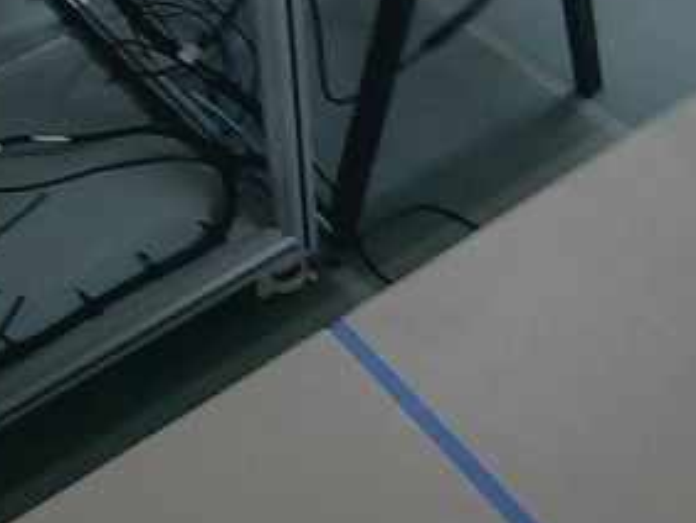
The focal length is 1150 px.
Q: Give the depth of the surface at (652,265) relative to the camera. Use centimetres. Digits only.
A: 66.5
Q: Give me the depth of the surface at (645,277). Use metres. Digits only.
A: 0.659
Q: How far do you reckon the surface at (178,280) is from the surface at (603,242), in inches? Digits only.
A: 32.3
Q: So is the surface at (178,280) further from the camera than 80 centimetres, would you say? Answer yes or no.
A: Yes.
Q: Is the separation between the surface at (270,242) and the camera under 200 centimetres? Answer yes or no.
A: Yes.
